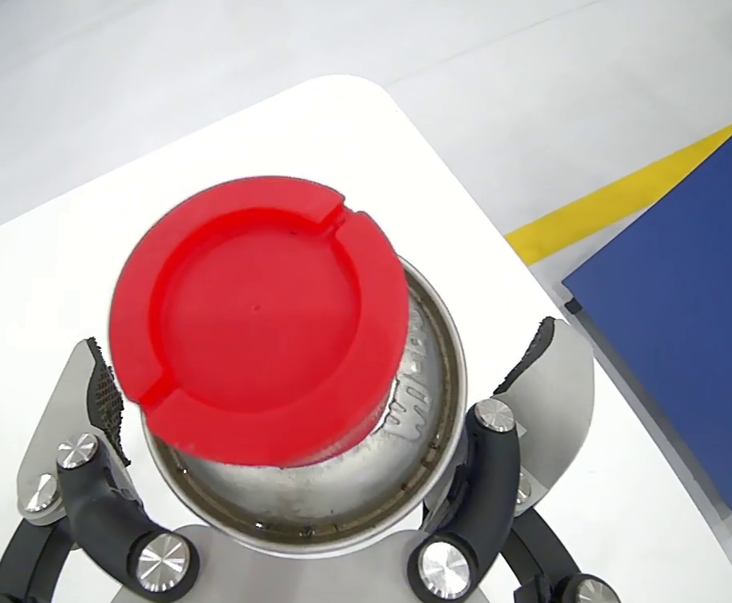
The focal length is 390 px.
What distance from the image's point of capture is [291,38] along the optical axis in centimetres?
124.6

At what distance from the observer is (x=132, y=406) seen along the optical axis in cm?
21.4

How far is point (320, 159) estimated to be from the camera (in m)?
0.27

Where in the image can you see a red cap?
[259, 310]

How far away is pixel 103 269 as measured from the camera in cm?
24.3

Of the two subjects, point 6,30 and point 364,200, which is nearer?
point 364,200

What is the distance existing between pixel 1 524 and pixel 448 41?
1.48 meters

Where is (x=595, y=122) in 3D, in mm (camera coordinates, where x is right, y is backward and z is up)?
(630, -1115, 495)

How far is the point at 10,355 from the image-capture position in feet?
0.73

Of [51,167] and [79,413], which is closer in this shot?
[79,413]

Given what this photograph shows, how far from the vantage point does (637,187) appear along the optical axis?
1.05 metres

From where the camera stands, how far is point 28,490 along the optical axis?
0.224ft

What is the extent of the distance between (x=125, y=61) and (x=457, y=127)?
1148mm

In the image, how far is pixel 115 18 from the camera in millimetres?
1306

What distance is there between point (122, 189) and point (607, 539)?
368mm

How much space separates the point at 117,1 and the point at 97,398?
6.399 ft

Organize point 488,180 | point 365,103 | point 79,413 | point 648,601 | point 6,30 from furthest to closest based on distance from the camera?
point 6,30 > point 488,180 > point 365,103 > point 648,601 > point 79,413

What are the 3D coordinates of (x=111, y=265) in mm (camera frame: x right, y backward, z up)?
(-176, -244, 24)
